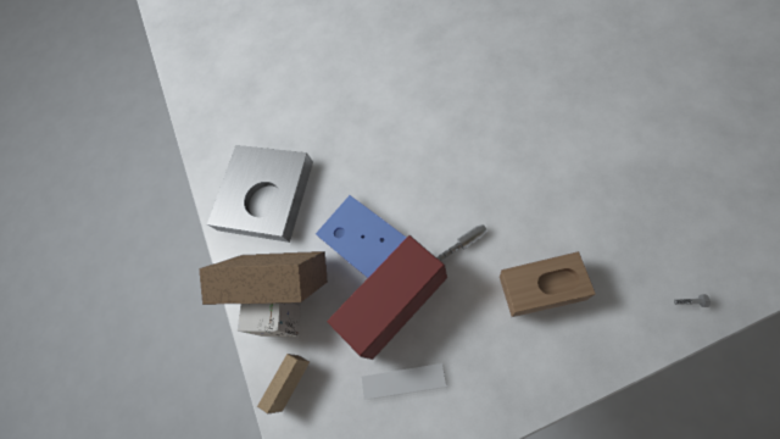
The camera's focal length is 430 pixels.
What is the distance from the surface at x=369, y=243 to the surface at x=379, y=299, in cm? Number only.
8.3

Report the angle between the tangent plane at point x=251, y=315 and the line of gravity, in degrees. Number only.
90

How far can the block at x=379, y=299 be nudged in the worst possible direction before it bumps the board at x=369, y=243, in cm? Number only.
0.8

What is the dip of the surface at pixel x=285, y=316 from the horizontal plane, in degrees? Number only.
90

